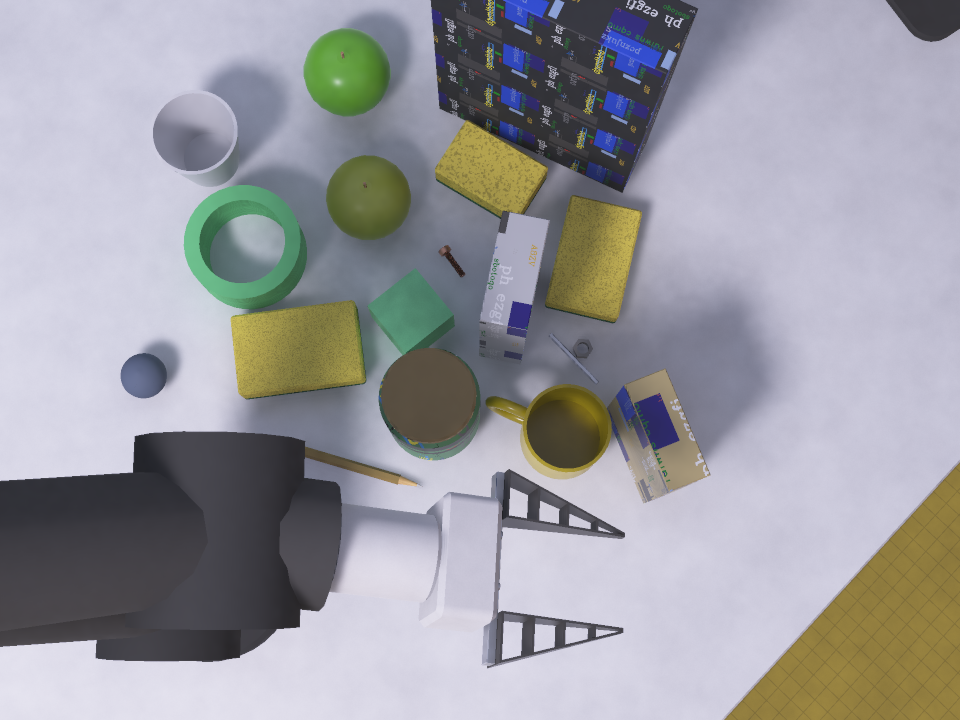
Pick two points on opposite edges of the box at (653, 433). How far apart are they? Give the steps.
Actual span ≈ 9.1 cm
Edges: (632, 381), (677, 489)
Span in the image = √((677 - 632)² + (489 - 381)²) = 117 px
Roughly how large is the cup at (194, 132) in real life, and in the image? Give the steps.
Actual span ≈ 8.2 cm
Edges: (157, 111), (239, 158)
Span in the image = √((239 - 157)² + (158 - 111)²) = 95 px
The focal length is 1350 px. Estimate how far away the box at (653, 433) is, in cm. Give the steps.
Distance from the camera = focal length · actual span / span in the image = 1350 · 9.1 / 117 = 105.0 cm
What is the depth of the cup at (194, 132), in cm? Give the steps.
Distance from the camera = focal length · actual span / span in the image = 1350 · 8.2 / 95 = 116.5 cm
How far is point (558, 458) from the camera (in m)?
1.205
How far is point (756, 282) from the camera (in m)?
1.236
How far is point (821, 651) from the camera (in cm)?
189.6
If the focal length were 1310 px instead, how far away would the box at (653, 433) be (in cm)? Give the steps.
Distance from the camera = focal length · actual span / span in the image = 1310 · 9.1 / 117 = 101.9 cm
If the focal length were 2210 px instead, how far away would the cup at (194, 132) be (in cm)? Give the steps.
Distance from the camera = focal length · actual span / span in the image = 2210 · 8.2 / 95 = 190.8 cm
